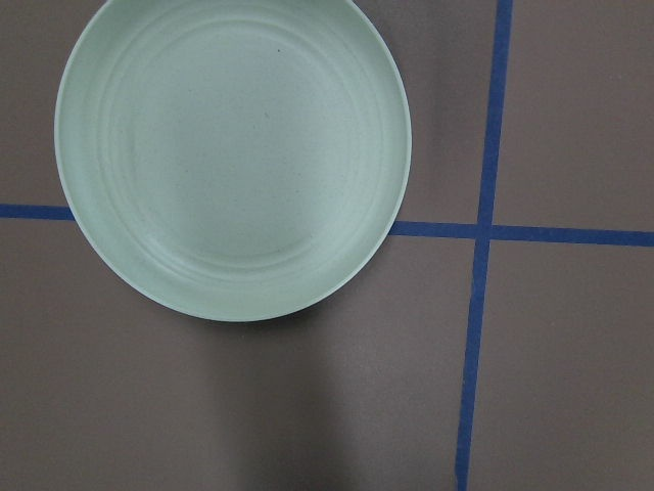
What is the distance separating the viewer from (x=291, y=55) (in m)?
0.313

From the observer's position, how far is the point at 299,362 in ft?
1.152

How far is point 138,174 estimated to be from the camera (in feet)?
1.076

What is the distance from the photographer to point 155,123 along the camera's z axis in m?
0.324

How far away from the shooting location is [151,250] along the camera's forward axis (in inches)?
13.06

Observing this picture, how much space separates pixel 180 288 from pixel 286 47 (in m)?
0.179

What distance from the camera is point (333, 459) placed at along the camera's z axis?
1.187 ft

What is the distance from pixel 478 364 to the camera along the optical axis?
0.343 meters

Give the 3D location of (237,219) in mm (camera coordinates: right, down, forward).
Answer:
(-63, -17, 332)

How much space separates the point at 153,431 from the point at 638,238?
38.1cm

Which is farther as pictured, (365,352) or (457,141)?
(365,352)

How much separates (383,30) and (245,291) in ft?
0.652

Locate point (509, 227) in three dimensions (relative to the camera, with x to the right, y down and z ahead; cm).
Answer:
(12.6, -1.1, 32.6)

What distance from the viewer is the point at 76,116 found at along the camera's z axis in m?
0.309

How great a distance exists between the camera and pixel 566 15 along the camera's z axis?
303 millimetres

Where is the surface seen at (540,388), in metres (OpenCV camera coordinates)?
(0.155, 0.105, 0.343)

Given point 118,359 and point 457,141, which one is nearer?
point 457,141

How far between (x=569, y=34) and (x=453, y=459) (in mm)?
310

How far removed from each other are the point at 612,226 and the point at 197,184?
28.7 centimetres

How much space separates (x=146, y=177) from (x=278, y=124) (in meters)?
0.099
